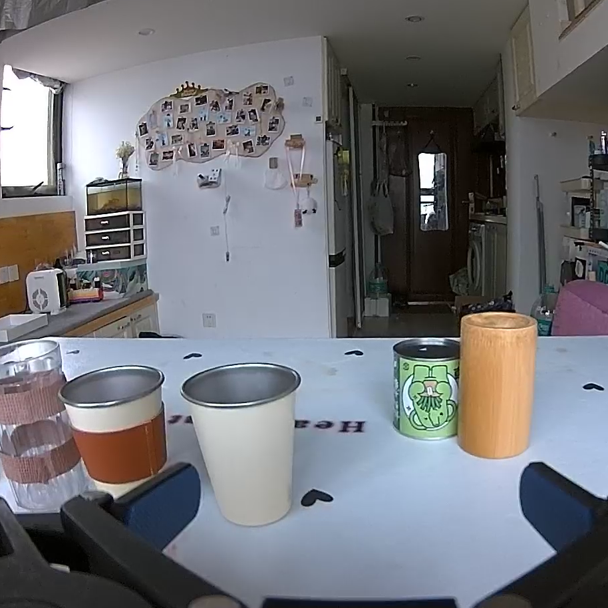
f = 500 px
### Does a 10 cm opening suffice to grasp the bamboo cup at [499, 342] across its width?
yes

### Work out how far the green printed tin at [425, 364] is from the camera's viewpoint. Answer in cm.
44.5 cm

